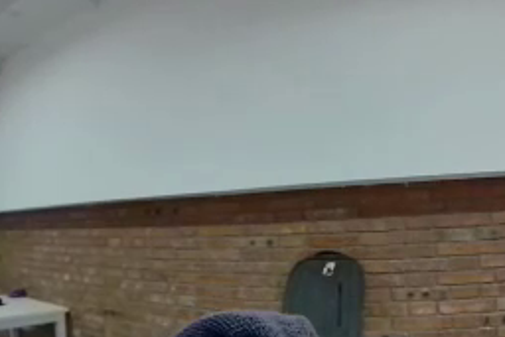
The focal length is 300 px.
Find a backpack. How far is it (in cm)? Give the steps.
Location: (324, 286)
Edges: (285, 294), (363, 298)
Size in the image = sqrt((363 - 285)^2 + (298 - 294)^2) = 78 px
Actual size: about 28.6 cm
Depth = focal length * actual size / size in the image = 300 * 28.6 / 78 = 110.0 cm
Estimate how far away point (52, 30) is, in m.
2.079
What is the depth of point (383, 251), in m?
1.183
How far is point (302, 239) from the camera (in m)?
1.290
